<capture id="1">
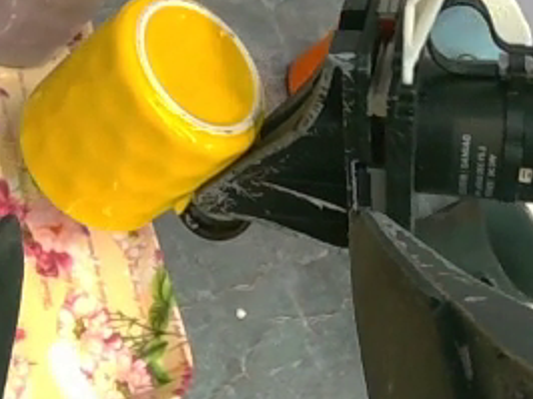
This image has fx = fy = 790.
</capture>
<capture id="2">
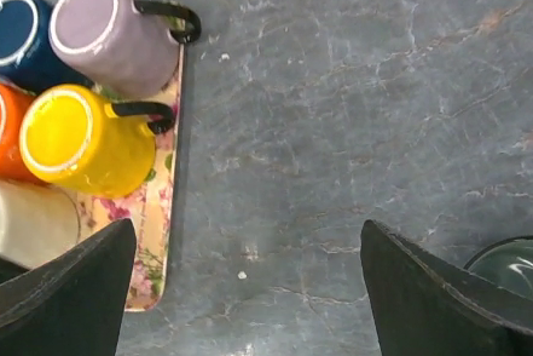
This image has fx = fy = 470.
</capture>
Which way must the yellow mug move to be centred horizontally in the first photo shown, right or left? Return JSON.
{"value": "right"}
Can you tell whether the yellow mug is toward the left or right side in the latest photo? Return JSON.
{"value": "left"}
